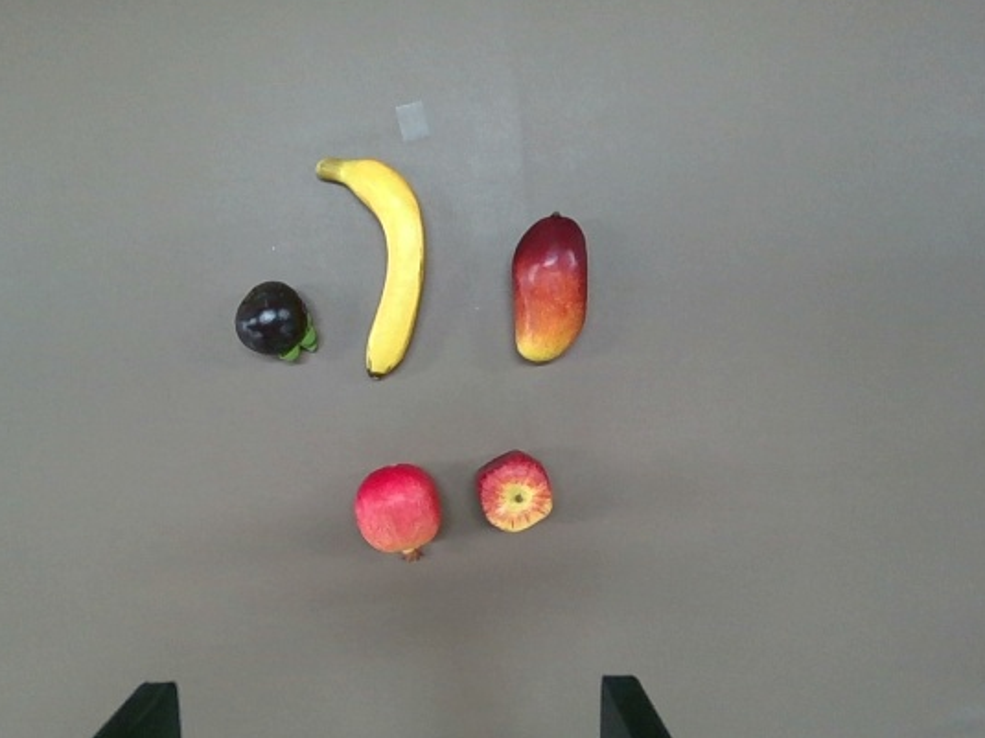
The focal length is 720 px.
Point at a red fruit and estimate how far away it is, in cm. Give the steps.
Pixel: (400, 514)
Edges: (398, 464), (398, 553)
Apparent span = 553 − 464 = 89 px
Real span ≈ 7.6 cm
Depth = focal length × real span / apparent span = 720 × 7.6 / 89 = 61.5 cm
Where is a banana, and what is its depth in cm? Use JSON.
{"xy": [370, 179], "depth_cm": 59.7}
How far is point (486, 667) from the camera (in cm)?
70.0
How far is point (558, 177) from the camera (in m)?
0.619
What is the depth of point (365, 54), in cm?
60.2
